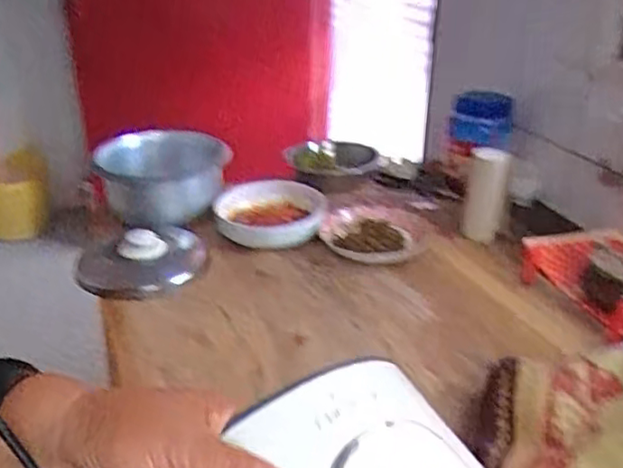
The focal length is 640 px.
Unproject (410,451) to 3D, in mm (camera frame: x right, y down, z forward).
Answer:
(52, 114, 336)

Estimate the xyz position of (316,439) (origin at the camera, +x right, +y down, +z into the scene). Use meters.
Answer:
(0.003, 0.106, 0.330)

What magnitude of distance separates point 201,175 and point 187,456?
3.070 ft

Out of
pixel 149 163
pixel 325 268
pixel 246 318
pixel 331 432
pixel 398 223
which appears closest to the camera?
pixel 331 432

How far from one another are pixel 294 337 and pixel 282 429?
1.962ft

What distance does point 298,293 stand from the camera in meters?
1.002

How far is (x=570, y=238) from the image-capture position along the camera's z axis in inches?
43.06

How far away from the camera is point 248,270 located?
3.473 ft

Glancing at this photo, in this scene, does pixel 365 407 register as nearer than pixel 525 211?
Yes

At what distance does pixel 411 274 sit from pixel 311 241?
0.189m

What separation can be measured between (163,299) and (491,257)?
57.2cm

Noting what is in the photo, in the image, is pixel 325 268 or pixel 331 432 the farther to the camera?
pixel 325 268

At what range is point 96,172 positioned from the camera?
1.262 metres

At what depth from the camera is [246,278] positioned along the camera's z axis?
1.036 m

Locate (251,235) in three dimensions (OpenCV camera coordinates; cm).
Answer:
(-10.8, 0.2, 115.0)

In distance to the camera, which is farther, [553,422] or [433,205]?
[433,205]

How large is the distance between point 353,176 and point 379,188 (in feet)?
0.204

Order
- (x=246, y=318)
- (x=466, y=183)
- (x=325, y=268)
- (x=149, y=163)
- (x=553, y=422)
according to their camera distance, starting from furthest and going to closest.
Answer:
(x=466, y=183)
(x=149, y=163)
(x=325, y=268)
(x=246, y=318)
(x=553, y=422)

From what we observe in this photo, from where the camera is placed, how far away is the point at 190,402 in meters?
0.335

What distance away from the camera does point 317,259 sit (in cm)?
106.9

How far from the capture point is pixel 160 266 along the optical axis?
3.481 feet

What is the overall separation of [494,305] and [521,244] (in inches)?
6.51

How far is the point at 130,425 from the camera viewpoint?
314 mm
